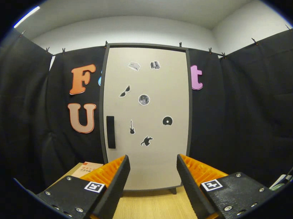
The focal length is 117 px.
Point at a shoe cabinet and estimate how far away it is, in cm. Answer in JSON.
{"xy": [166, 81], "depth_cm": 49.2}
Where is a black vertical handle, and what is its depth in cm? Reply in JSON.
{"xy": [111, 132], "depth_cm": 44.4}
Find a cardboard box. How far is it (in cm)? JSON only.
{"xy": [87, 168], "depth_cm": 59.7}
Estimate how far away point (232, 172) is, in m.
0.83
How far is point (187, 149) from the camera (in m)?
0.50
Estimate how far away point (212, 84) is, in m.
1.22
